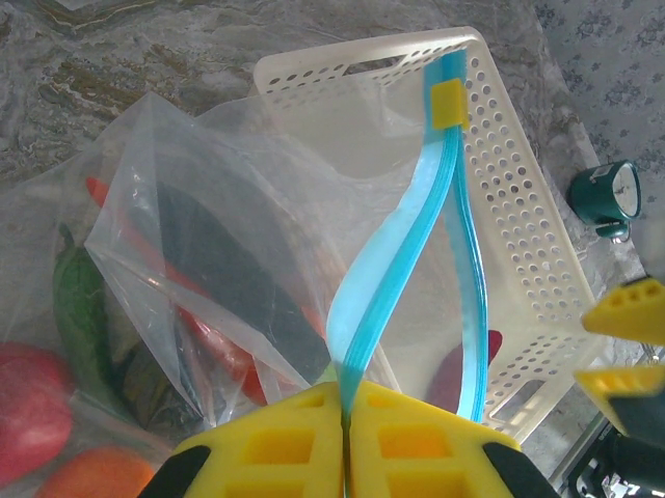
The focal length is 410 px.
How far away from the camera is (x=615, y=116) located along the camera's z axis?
64.6cm

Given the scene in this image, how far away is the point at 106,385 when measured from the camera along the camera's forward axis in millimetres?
254

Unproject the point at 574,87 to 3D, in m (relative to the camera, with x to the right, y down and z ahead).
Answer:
(0.396, -0.272, 0.676)

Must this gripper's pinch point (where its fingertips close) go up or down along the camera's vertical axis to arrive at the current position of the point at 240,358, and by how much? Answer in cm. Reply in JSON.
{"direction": "down", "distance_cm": 4.1}

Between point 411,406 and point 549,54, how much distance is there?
2.260ft

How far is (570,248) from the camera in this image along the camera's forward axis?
0.411 m

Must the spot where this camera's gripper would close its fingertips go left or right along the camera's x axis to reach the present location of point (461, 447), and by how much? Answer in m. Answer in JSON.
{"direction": "right", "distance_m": 0.018}

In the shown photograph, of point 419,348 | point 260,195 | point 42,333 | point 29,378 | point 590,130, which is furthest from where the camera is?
point 590,130

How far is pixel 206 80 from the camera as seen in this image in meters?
0.335

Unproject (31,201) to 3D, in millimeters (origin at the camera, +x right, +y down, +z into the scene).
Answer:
(-199, -31, 263)

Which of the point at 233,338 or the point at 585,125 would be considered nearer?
the point at 233,338

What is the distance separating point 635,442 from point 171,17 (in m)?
0.659

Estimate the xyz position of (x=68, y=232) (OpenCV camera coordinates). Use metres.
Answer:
(-0.180, -0.011, 0.269)

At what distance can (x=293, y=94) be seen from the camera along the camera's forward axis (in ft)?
1.145

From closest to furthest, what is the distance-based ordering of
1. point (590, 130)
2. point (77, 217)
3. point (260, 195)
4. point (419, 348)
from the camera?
point (77, 217) < point (260, 195) < point (419, 348) < point (590, 130)

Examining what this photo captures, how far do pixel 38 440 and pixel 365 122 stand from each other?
1.140 ft

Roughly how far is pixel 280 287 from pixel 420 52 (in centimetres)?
24.4

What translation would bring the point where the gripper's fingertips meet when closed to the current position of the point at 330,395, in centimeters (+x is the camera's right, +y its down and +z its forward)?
(-0.3, -0.6, -1.2)

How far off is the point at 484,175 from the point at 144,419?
39.7 centimetres

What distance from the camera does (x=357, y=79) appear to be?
15.35 inches

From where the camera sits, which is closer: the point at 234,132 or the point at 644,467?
the point at 234,132

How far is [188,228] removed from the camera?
29.5 cm

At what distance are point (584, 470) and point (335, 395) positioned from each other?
0.529 m

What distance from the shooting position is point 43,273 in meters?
0.259

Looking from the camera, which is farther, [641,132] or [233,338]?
[641,132]

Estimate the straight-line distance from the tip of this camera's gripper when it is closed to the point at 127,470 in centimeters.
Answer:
20.1

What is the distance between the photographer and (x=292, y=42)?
0.384 metres
